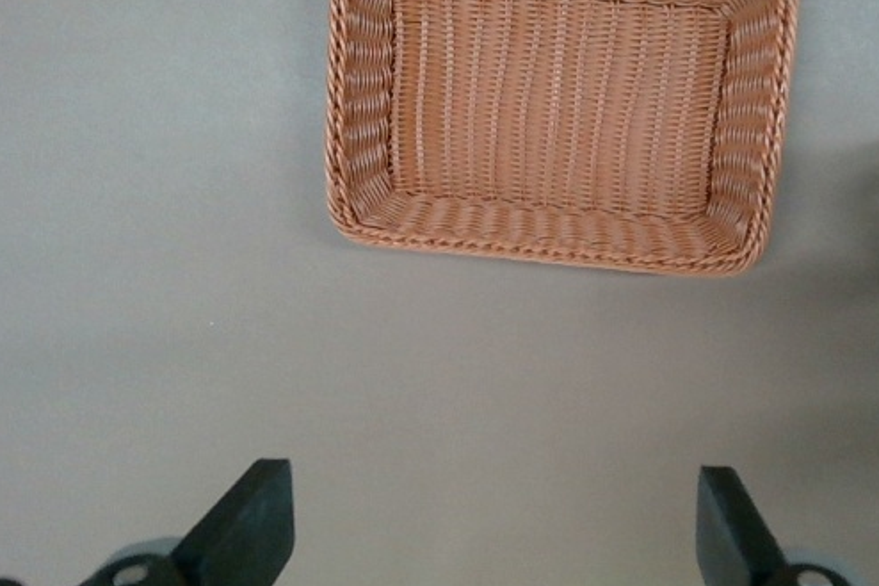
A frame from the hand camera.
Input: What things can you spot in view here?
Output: A woven basket, two dark gripper fingers, a grey surface
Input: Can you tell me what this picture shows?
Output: An empty brown woven basket sits on a plain grey surface, with the two dark fingers of a gripper poking in at the bottom.
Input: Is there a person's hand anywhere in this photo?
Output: No, there isn't.
Input: If the gripper moves 77 centimetres in the direction it points, is it still short of the basket at <561, 89>, or not? True or false?
Output: false
Input: What's the left-right and up-down distance between where the gripper is pointing and the basket at <561, 89>, in centimetres? Roughly is fine. Say it as you would aloud.
Output: right three centimetres; up fourteen centimetres
